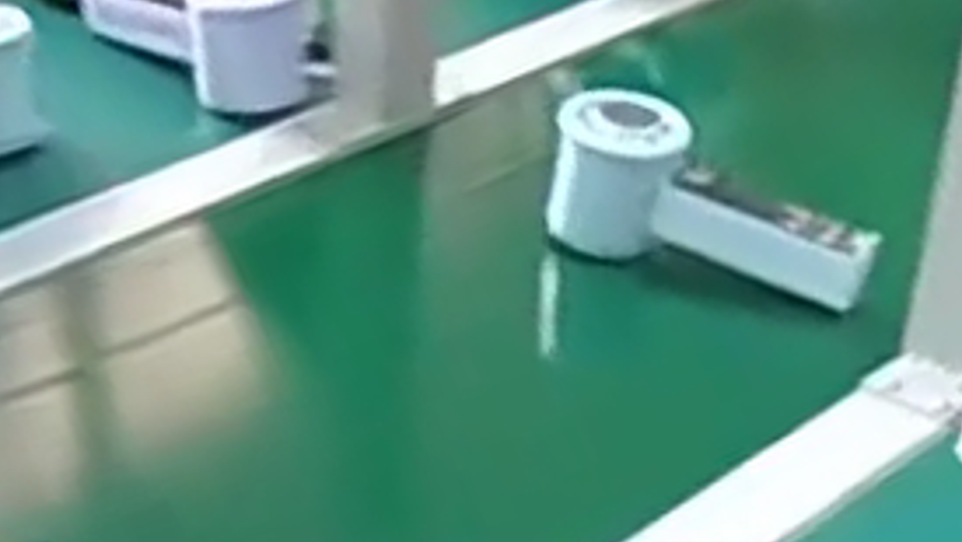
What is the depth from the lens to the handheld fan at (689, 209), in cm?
93.6
